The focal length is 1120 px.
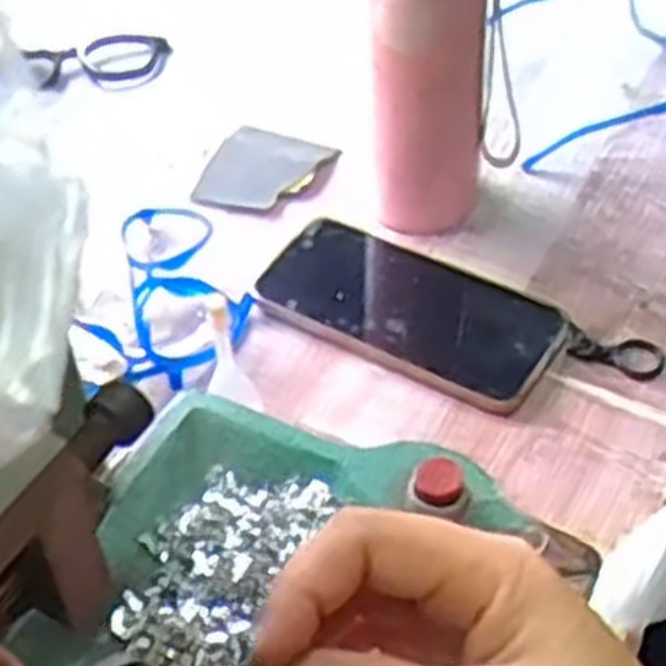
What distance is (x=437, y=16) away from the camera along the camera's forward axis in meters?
0.571

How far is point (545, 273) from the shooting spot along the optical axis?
633 mm

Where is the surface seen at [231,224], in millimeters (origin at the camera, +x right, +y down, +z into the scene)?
(-60, -64, 661)

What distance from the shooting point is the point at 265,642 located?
1.001 ft

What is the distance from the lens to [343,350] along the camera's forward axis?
59.7 cm

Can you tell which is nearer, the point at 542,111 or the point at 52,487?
the point at 52,487

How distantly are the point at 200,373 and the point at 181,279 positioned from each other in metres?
0.067

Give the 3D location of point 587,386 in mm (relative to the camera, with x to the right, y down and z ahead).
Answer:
(128, 27, 575)

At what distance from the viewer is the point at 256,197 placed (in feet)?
2.243

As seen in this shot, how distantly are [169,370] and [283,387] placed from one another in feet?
0.205

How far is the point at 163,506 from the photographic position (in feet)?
1.495

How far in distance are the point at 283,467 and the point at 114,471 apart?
0.071m

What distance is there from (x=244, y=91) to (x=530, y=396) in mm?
292

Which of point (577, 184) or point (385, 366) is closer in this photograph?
point (385, 366)

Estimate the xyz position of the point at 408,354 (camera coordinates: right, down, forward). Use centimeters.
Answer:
(3.9, 1.1, 59.5)

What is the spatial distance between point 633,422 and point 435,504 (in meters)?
0.168

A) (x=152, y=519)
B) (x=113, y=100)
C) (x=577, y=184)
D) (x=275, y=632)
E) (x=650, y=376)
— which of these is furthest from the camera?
(x=113, y=100)

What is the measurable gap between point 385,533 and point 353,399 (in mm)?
280

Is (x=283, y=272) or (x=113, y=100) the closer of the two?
(x=283, y=272)

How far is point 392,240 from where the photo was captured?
0.658 m

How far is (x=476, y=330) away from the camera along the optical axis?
0.603 metres

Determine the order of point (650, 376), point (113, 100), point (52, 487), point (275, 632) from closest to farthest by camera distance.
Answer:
point (52, 487) → point (275, 632) → point (650, 376) → point (113, 100)

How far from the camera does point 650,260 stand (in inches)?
25.05
